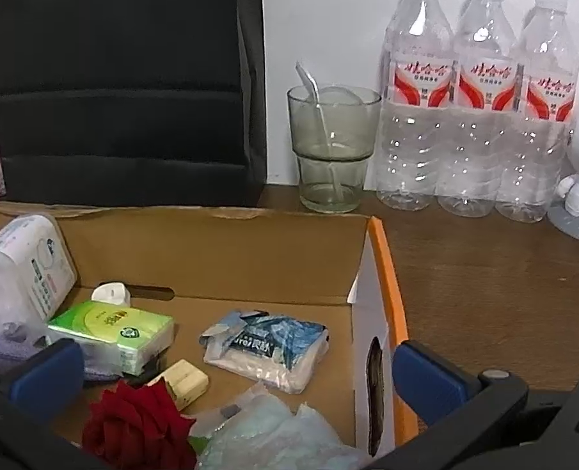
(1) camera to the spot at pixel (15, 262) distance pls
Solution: 25.2 centimeters.
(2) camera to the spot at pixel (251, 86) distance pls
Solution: 36.9 centimeters.
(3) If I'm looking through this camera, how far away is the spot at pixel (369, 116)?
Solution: 40.2 centimeters.
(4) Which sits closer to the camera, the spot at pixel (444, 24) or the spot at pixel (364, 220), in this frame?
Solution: The spot at pixel (364, 220).
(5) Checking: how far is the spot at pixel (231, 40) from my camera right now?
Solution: 33.1 centimeters.
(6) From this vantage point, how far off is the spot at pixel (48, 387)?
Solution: 10.0 centimeters.
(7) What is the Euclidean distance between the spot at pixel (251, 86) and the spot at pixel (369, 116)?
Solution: 10.7 centimeters.
